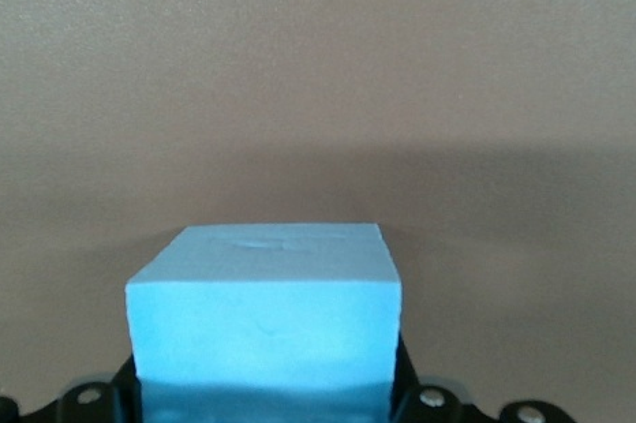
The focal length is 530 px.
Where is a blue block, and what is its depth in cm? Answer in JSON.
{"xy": [264, 326], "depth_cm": 11.4}
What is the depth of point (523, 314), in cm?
17.7
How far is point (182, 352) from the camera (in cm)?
11.5
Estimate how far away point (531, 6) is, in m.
0.164
